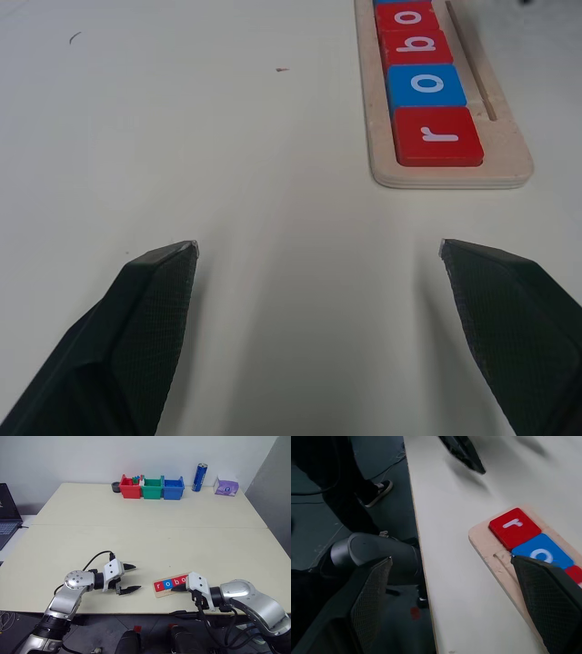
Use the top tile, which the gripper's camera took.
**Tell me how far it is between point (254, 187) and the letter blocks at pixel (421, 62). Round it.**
4 inches.

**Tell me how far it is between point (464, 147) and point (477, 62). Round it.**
3 inches.

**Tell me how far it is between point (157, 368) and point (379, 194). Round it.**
4 inches.

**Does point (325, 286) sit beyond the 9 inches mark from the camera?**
No.

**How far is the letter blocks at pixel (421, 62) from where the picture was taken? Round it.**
7 inches.

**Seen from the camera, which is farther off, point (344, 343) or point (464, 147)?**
Point (464, 147).

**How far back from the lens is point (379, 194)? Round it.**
6 inches.

